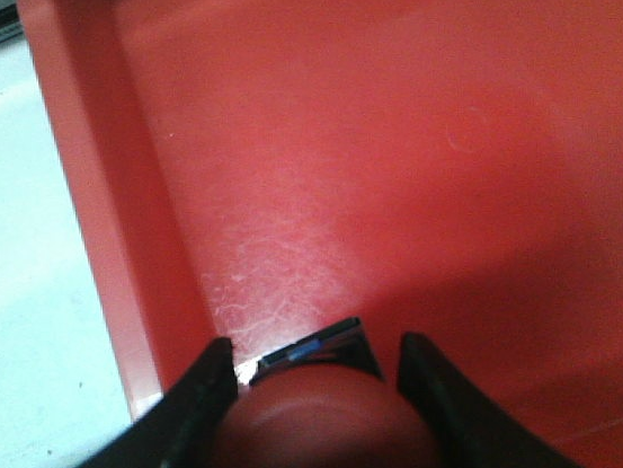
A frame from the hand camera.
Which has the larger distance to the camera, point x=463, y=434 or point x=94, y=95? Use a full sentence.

Ranking point x=463, y=434 and point x=94, y=95 by depth, the farther comes out as point x=94, y=95.

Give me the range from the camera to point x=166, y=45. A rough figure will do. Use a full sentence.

Measured from the camera, point x=166, y=45 is 227 mm away.

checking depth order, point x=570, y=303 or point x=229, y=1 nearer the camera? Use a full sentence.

Weighing point x=570, y=303 against point x=229, y=1 for camera distance, the nearer is point x=570, y=303.

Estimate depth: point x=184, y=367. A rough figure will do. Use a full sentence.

The distance from the camera to point x=184, y=367 comes out to 190 mm.

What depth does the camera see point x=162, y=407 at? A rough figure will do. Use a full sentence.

The estimated depth of point x=162, y=407 from the camera is 85 mm.

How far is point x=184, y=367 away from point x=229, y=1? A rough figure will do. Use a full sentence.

Measured in 3D, the distance from point x=184, y=367 to point x=229, y=1 is 145 mm.

